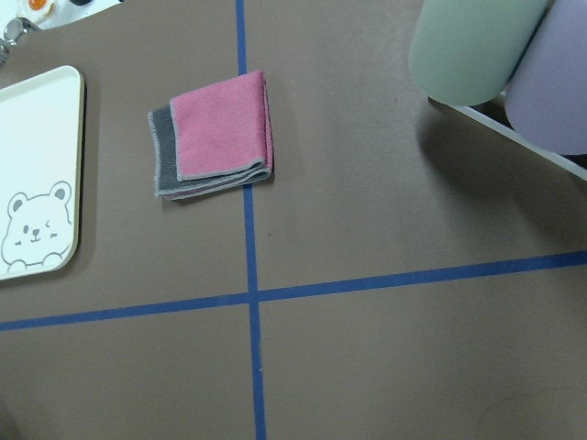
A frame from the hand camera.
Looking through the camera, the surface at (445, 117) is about 37.1 cm away.
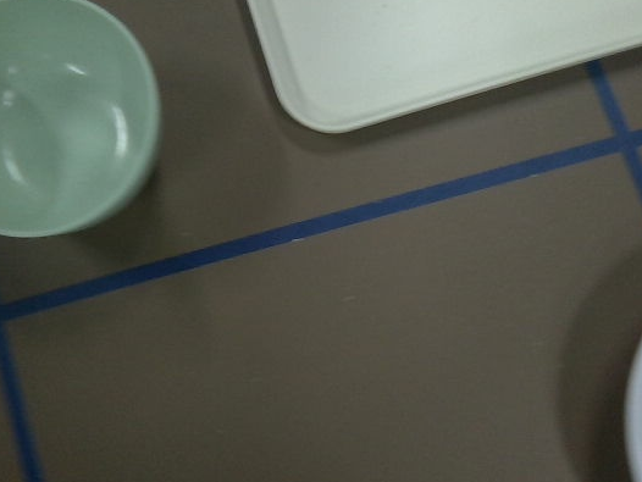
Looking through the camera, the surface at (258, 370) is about 34.6 cm away.
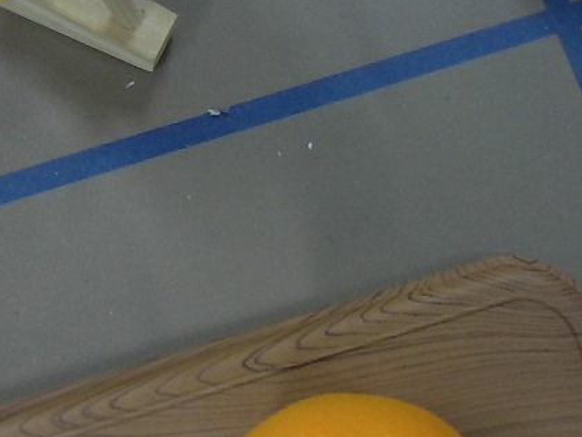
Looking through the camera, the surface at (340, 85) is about 22.1 cm away.
